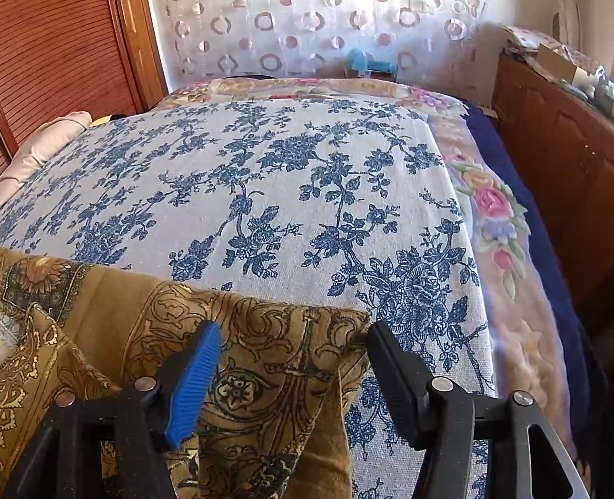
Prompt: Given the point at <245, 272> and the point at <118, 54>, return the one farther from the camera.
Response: point at <118, 54>

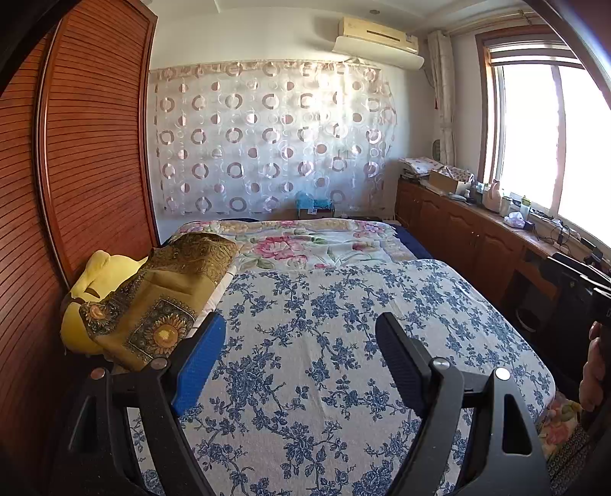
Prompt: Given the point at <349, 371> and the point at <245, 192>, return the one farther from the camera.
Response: point at <245, 192>

